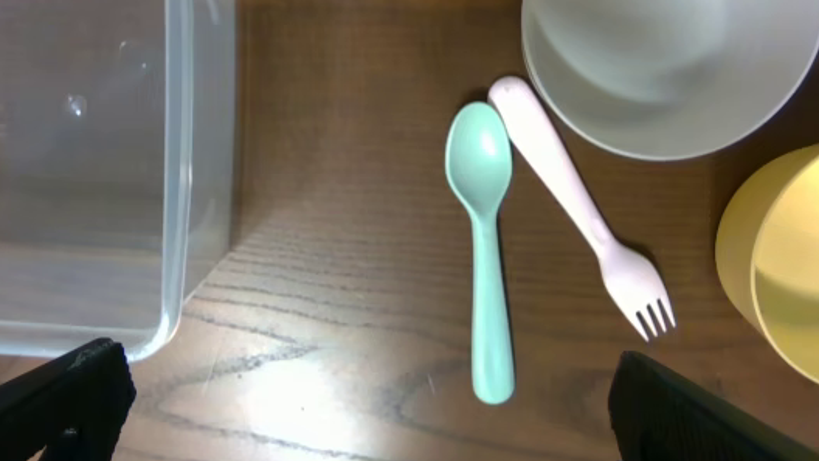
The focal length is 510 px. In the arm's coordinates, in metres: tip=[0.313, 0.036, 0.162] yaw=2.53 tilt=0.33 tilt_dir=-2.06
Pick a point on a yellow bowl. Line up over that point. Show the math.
Yellow bowl: pixel (790, 238)
Going straight down, the gripper lands at: (378, 235)
Offset right in the picture ≈ 0.209 m
Offset up in the picture ≈ 0.003 m
Picture right, in the arm's axes = (cos(yaw), sin(yaw)) = (cos(2.53), sin(2.53)) = (-0.819, 0.574)
Picture up, in the arm's axes = (-sin(yaw), cos(yaw)) = (-0.574, -0.819)
Move = offset right × picture right + offset up × picture up = 0.209 × (-0.819, 0.574) + 0.003 × (-0.574, -0.819) = (-0.173, 0.118) m
New position = tip + move = (0.313, 0.036) + (-0.173, 0.118) = (0.140, 0.154) m
Distance to move = √((-0.173)² + 0.118²) = 0.209 m
Lined up to begin with (within 0.02 m)? 0.209 ≥ 0.02, so no
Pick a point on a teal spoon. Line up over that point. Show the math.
Teal spoon: pixel (480, 152)
Going straight down, the gripper lands at: (378, 235)
Offset right in the picture ≈ 0.051 m
Offset up in the picture ≈ 0.044 m
Picture right, in the arm's axes = (cos(yaw), sin(yaw)) = (cos(2.53), sin(2.53)) = (-0.819, 0.574)
Picture up, in the arm's axes = (-sin(yaw), cos(yaw)) = (-0.574, -0.819)
Move = offset right × picture right + offset up × picture up = 0.051 × (-0.819, 0.574) + 0.044 × (-0.574, -0.819) = (-0.067, -0.007) m
New position = tip + move = (0.313, 0.036) + (-0.067, -0.007) = (0.246, 0.029) m
Distance to move = √((-0.067)² + (-0.007)²) = 0.067 m
Lined up to begin with (within 0.02 m)? 0.067 ≥ 0.02, so no
